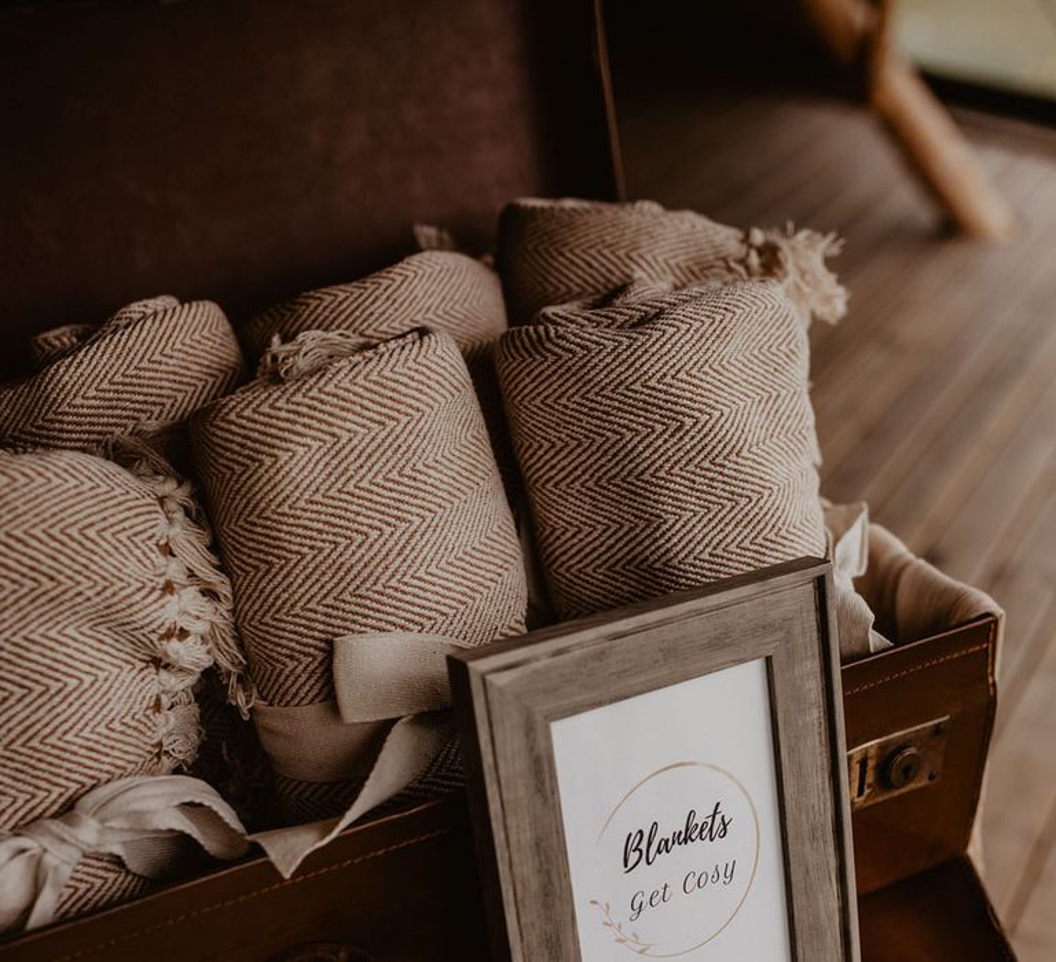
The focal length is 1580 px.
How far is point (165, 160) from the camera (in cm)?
100.2
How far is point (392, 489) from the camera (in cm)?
83.5
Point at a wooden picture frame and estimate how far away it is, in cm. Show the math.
Position in the image: (646, 697)
Opposite edges: (481, 859), (839, 702)
Apparent span = sqrt((839 - 481)^2 + (859 - 702)^2) = 391 px
Real span: about 19.7 cm
Distance from the camera = focal length * real span / apparent span = 1580 * 19.7 / 391 = 79.6 cm
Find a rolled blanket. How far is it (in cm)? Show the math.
Position in the image: (354, 532)
Opposite edges: (316, 817), (374, 342)
Apparent span = sqrt((374 - 316)^2 + (817 - 342)^2) = 479 px
Real span: about 25.4 cm
Distance from the camera = focal length * real span / apparent span = 1580 * 25.4 / 479 = 83.8 cm
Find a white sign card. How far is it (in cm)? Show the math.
Position in the image: (677, 823)
Opposite edges: (671, 686), (685, 958)
Apparent span = sqrt((685 - 671)^2 + (958 - 686)^2) = 272 px
Real span: about 13.9 cm
Distance from the camera = focal length * real span / apparent span = 1580 * 13.9 / 272 = 80.7 cm
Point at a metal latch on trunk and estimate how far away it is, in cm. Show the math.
Position in the image: (897, 763)
Opposite edges: (851, 789), (949, 724)
Apparent span = sqrt((949 - 851)^2 + (789 - 724)^2) = 118 px
Real span: about 6.7 cm
Distance from the camera = focal length * real span / apparent span = 1580 * 6.7 / 118 = 89.7 cm
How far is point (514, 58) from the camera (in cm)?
109.0
